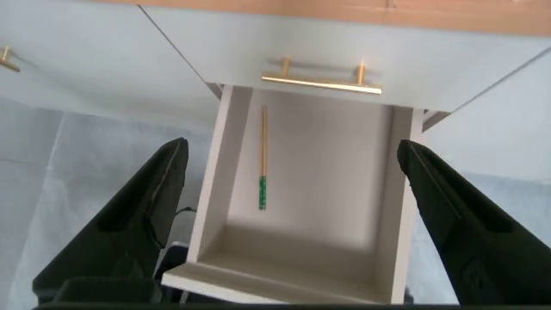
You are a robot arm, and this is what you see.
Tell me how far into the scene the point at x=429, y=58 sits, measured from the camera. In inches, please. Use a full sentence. From the viewpoint of this photo, the point at x=429, y=58 is 11.3 in away.
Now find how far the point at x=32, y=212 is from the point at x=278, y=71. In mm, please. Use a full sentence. The vector from the point at x=278, y=71 to the point at x=32, y=212 has a length of 1250 mm.
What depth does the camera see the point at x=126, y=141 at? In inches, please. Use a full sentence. Along the camera's viewing axis, the point at x=126, y=141 is 43.4 in out.
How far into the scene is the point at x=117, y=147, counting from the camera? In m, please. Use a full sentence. Measured from the camera, the point at x=117, y=147 is 1.104 m away.
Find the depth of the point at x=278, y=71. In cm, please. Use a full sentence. Relative to the camera, the point at x=278, y=71 sits at a depth of 37.6 cm.
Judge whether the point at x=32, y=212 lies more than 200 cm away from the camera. no
